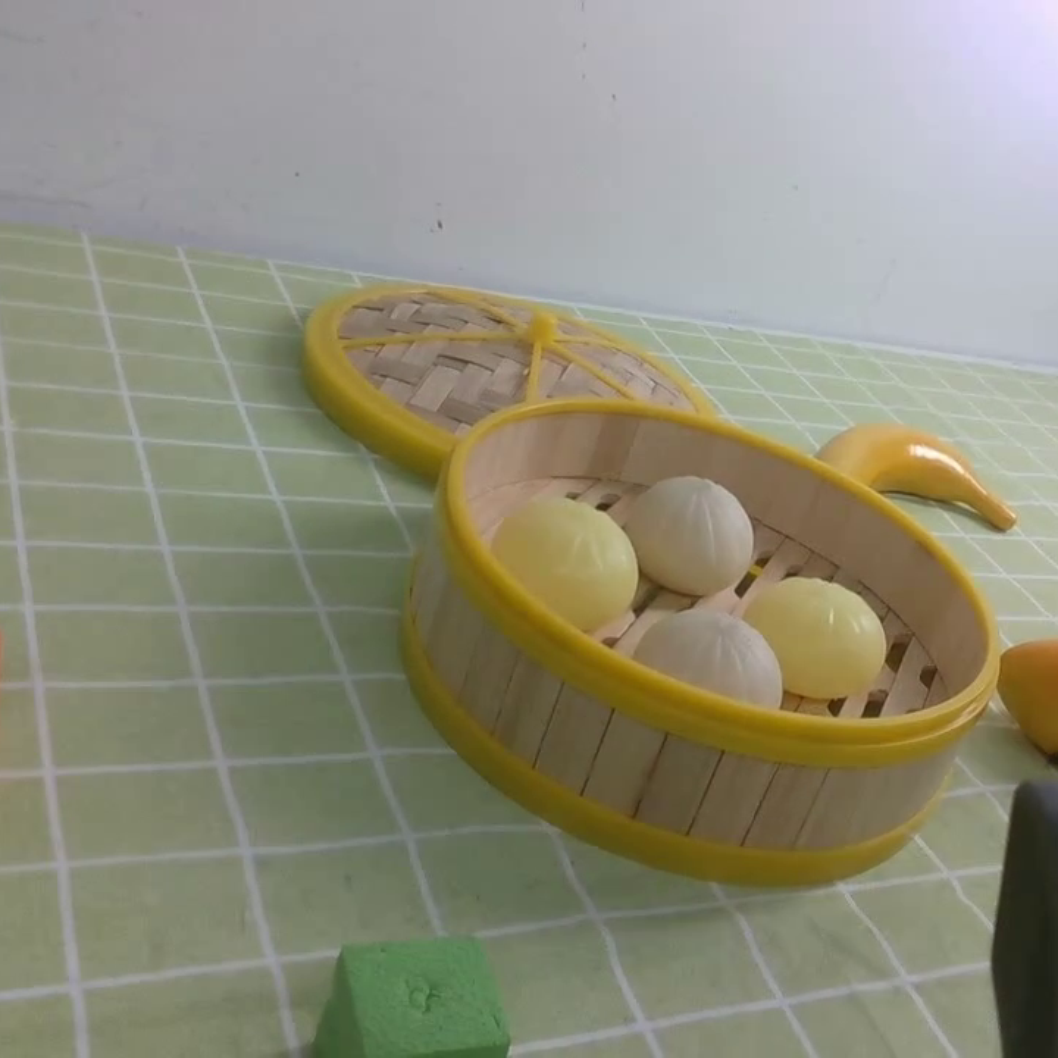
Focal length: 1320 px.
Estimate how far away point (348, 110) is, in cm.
73.6
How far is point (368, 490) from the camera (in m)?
0.576
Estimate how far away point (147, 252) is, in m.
0.712
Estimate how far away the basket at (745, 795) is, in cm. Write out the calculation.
Physical size ≈ 19.3 cm
Edges: (431, 539), (954, 754)
Size in pixels = √((954 - 431)² + (754 - 539)²) = 565 px
Distance from the camera = focal length · physical size / size in pixels = 1320 · 19.3 / 565 = 45.1 cm
